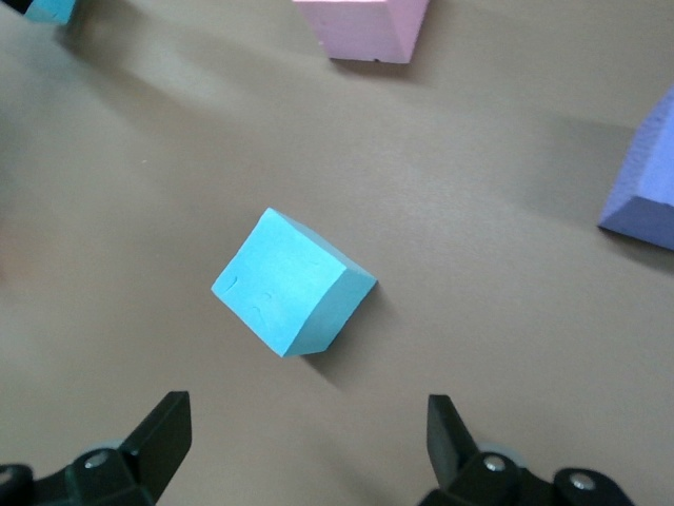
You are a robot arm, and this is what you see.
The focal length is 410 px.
With respect to the gripper tips, the lateral displacement of the blue block @ (293,289) is 14 millimetres to the left.
In the gripper's frame, the blue block @ (293,289) sits relative to its pointing line, up or down, at 34 millimetres up.
The forward offset of the blue block @ (293,289) from the gripper's fingertips along the approach axis is 61 millimetres.
